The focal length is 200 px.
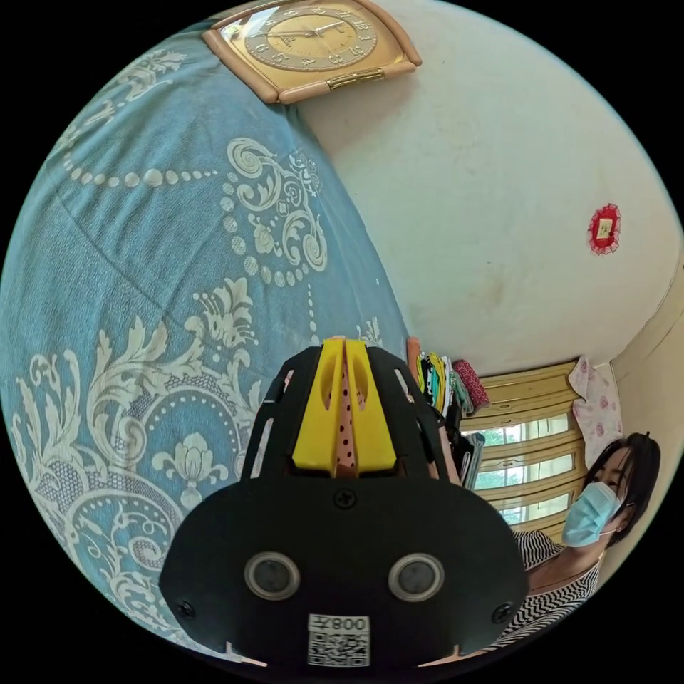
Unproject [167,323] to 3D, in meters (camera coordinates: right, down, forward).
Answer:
(-0.156, -0.022, 0.133)

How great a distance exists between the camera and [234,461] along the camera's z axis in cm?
17.4

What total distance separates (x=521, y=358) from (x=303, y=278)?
88.83 inches

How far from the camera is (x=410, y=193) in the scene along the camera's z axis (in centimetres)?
57.5

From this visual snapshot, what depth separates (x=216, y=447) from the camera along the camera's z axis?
15.9 cm

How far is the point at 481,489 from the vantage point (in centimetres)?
149.8

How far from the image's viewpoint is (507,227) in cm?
59.1

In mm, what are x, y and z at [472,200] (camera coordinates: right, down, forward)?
(478, -560, 543)

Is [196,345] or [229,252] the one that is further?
[229,252]

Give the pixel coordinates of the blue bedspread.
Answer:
(156, 285)

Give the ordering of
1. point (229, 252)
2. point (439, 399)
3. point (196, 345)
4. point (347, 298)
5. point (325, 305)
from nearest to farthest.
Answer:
1. point (196, 345)
2. point (229, 252)
3. point (325, 305)
4. point (347, 298)
5. point (439, 399)

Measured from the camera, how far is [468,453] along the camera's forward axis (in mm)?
1174

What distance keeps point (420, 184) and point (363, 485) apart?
2.725 ft

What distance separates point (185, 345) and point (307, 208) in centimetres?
36.5

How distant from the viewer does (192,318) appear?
156 millimetres

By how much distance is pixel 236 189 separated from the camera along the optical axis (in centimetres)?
20.0

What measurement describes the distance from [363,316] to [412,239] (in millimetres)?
476

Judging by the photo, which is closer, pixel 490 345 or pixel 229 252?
pixel 229 252
